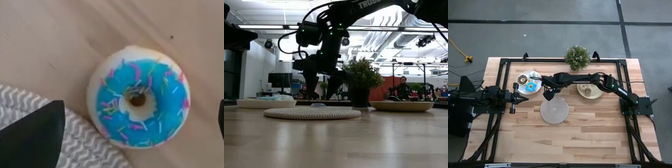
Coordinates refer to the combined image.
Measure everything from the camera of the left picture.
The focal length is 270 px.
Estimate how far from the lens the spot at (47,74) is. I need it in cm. About 14.4 cm
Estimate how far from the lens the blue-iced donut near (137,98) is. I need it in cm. About 13.0 cm
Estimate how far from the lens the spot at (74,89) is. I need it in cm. About 14.4 cm
